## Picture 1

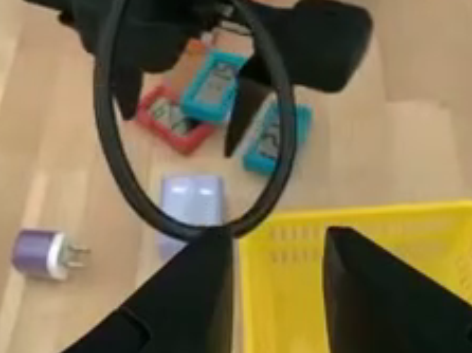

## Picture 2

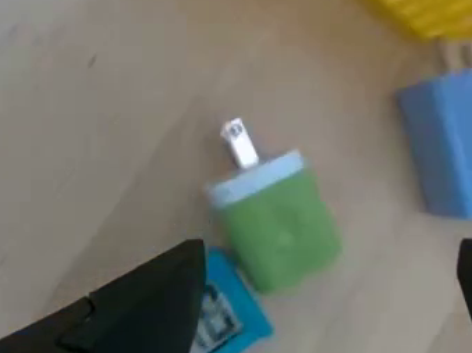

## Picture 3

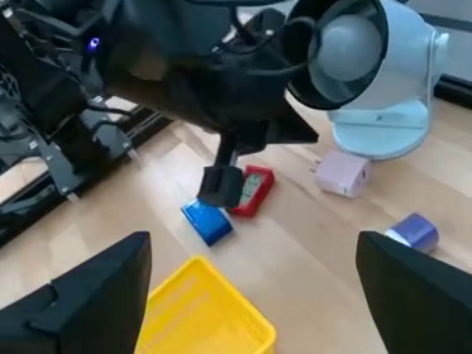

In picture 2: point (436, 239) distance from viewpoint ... 7.2 inches
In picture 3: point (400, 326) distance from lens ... 3.4 inches
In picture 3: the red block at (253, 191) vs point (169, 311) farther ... the red block at (253, 191)
